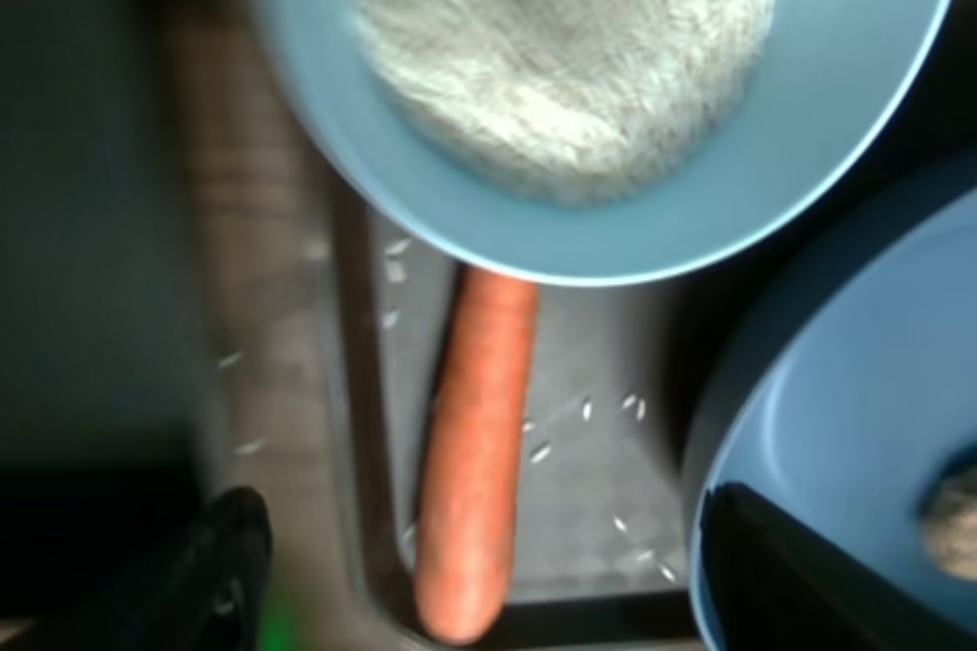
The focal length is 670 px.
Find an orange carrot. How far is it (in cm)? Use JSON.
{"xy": [480, 451], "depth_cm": 19.2}
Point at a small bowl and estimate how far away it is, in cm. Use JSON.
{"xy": [648, 140], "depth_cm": 15.9}
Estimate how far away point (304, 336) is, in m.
0.186
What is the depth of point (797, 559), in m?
0.070
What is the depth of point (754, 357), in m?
0.169
